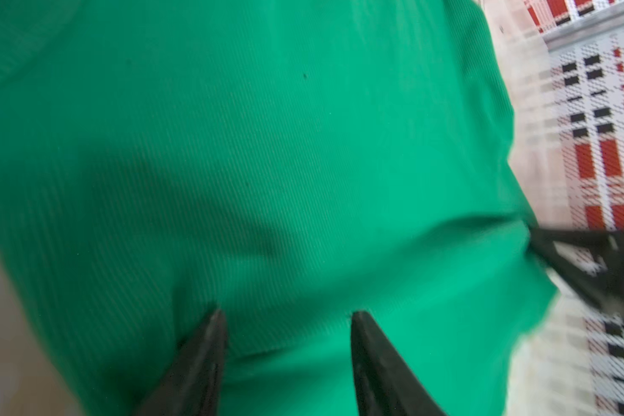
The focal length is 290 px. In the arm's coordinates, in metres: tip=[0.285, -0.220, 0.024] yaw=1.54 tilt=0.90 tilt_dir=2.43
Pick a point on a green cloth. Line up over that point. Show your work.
Green cloth: pixel (217, 101)
Where the gripper would land: (253, 318)
Gap right in the image ≈ -0.018 m
Gap up in the image ≈ 0.075 m
Image right, in the arm's axes = (cos(yaw), sin(yaw)) = (cos(1.54), sin(1.54)) = (0.031, 1.000)
Image up, in the arm's axes = (-sin(yaw), cos(yaw)) = (-1.000, 0.031)
Move = gap right × image right + gap up × image up = -0.018 × (0.031, 1.000) + 0.075 × (-1.000, 0.031) = (-0.076, -0.016) m
Target = tip + move = (0.285, -0.220) + (-0.076, -0.016) = (0.209, -0.236) m
Length of the move = √((-0.076)² + (-0.016)²) = 0.078 m
Lined up before moving (within 0.02 m)? 0.078 ≥ 0.02, so no
